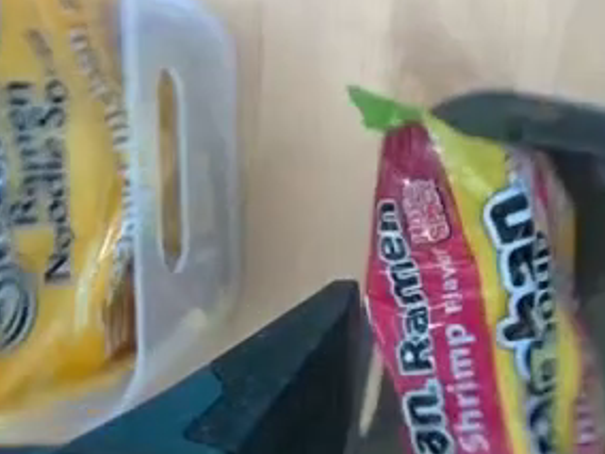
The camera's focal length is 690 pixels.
Query: From where the camera is, is the spot at pixel x=186, y=158 the more distant one compared to the spot at pixel x=299, y=156?
Result: no
Query: How far does the spot at pixel x=186, y=158 sit from the spot at pixel x=148, y=359 in centimeters?
Result: 6
Query: farther from camera: the spot at pixel x=148, y=359 than the spot at pixel x=350, y=82?
Result: no
Query: What's the depth of the spot at pixel x=258, y=367 in this frame in centimeters?
Result: 8
Query: From where this photo was taken, how far away is the spot at pixel x=361, y=148 in centimeters?
Result: 25
Query: 50 centimetres — is the spot at pixel x=180, y=333 closer than that to the camera?
Result: yes
